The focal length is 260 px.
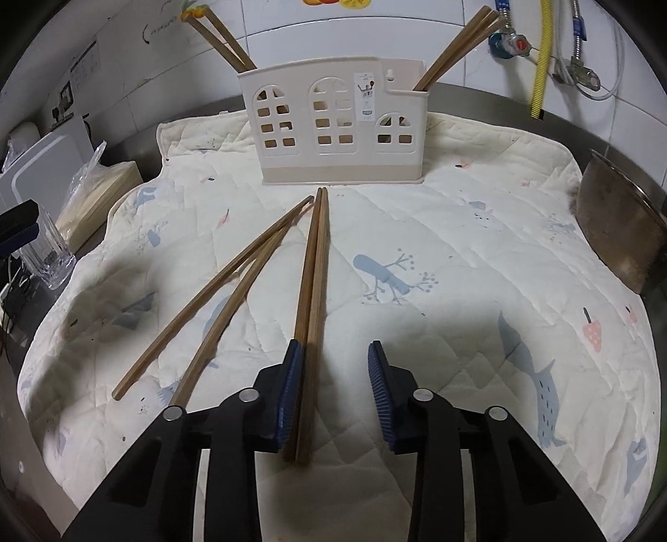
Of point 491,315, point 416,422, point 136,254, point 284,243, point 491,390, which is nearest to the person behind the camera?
point 416,422

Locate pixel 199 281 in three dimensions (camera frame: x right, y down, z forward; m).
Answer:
(-0.108, -0.002, 0.189)

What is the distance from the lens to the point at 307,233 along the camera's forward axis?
0.697 ft

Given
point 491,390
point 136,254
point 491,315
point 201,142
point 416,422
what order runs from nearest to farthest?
point 416,422, point 491,390, point 491,315, point 136,254, point 201,142

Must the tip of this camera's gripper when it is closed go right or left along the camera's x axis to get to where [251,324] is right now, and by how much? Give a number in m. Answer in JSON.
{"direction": "left", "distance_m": 0.053}

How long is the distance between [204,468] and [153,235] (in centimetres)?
26.2

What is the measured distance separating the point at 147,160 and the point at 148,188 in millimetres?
184

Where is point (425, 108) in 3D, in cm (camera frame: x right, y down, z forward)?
(9.4, -17.6, 20.2)

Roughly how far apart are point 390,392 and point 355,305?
8.2 cm

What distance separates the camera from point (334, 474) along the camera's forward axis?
0.306 ft

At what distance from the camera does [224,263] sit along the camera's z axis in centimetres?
20.0

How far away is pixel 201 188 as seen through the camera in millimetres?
312

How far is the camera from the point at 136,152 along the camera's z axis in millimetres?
402

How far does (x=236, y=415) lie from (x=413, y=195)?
0.25 metres

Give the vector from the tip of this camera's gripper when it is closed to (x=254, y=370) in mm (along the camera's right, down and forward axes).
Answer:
(-45, 12, 4)

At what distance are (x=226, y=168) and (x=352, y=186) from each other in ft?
0.72

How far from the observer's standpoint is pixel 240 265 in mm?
193

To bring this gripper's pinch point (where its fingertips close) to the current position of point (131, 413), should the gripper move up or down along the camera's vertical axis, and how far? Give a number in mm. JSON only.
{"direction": "down", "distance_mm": 48}

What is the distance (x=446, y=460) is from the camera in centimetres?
4.9

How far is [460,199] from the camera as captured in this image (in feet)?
0.78

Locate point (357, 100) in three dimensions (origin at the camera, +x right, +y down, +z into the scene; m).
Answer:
(0.024, -0.175, 0.199)

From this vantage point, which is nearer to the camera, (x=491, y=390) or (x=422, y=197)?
(x=491, y=390)

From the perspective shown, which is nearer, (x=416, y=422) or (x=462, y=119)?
(x=416, y=422)

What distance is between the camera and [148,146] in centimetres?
38.8

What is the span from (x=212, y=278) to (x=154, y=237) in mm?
133

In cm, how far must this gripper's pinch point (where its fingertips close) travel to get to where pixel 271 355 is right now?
3.8

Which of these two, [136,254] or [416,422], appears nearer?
[416,422]
